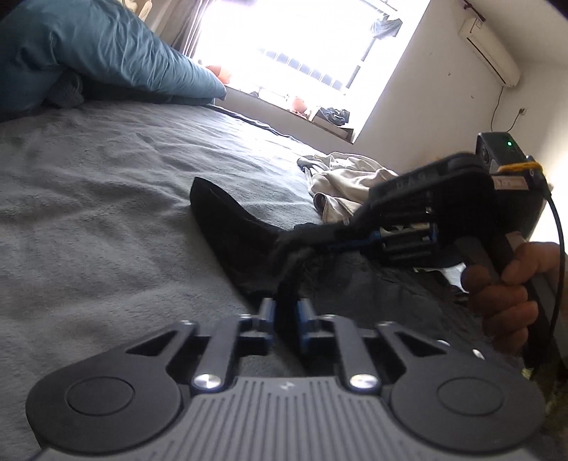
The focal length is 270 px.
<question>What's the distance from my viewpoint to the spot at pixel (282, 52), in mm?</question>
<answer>2106 mm.</answer>
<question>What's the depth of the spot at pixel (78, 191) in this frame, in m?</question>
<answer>0.196 m.</answer>
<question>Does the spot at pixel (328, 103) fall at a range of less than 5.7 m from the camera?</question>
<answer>Yes.</answer>
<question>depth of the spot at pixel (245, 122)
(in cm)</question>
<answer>110.9 cm.</answer>
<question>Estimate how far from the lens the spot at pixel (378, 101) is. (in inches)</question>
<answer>71.0 in.</answer>
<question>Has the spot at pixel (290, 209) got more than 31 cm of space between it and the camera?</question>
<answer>Yes.</answer>
